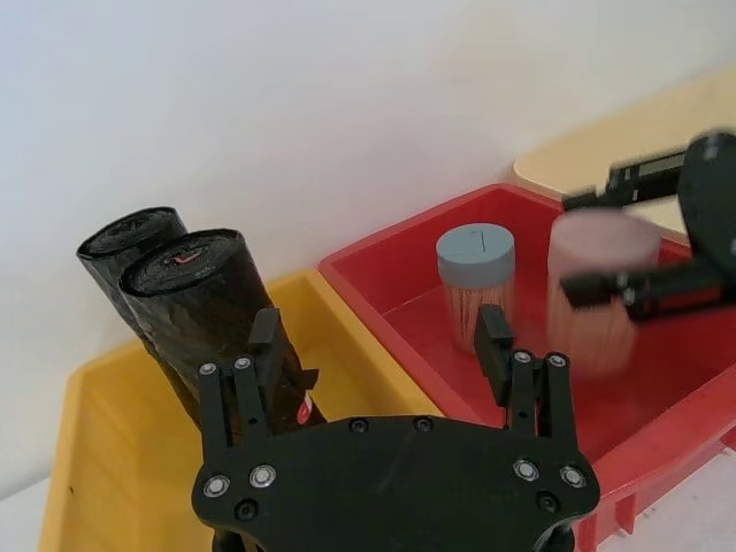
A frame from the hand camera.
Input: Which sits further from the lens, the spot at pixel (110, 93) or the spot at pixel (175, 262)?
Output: The spot at pixel (110, 93).
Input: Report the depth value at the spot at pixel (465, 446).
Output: 110 millimeters.
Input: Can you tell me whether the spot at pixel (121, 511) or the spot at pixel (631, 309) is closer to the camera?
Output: The spot at pixel (631, 309).
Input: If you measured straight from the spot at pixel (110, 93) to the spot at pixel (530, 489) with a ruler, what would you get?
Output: 292 millimeters.
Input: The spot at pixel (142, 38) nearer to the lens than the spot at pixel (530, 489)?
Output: No.
